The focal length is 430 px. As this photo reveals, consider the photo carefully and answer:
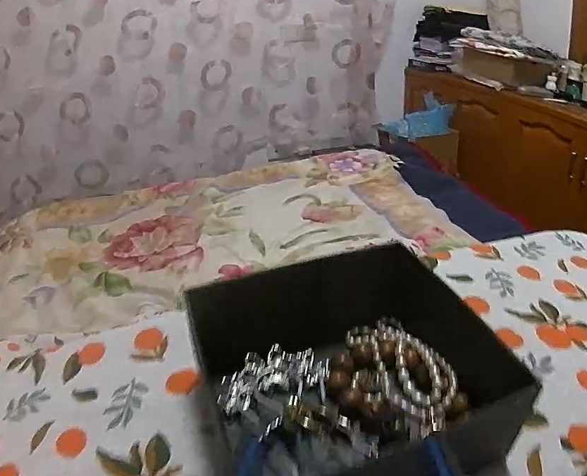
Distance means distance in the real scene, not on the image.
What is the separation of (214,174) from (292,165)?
31.44 inches

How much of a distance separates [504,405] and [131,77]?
1992 millimetres

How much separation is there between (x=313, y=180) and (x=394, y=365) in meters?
1.097

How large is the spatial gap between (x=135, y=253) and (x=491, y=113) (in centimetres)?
147.6

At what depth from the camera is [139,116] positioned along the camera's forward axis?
1858mm

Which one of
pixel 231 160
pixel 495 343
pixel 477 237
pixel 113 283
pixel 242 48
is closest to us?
pixel 495 343

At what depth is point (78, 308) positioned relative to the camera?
808 mm

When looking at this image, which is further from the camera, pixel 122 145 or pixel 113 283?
pixel 122 145

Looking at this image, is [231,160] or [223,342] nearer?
[223,342]

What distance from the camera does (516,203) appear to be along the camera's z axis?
1.602 meters

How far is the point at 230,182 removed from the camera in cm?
133.3

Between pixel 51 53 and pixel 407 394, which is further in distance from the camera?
pixel 51 53

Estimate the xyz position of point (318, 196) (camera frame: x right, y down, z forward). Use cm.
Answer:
(6.8, -11.5, 119.9)

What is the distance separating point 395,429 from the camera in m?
0.190

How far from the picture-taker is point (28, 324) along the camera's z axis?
2.434 ft

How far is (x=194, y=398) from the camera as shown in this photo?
0.230 metres

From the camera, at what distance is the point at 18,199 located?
177.5 centimetres

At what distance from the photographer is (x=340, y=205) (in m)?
1.142

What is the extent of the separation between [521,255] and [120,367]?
334mm

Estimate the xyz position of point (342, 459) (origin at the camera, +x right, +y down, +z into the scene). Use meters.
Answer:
(0.022, 0.104, 0.184)

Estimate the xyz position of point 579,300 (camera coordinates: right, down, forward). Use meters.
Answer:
(0.226, 0.039, 0.288)

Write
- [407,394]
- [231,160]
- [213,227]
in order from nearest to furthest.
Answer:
[407,394] < [213,227] < [231,160]

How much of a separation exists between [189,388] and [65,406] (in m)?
0.084
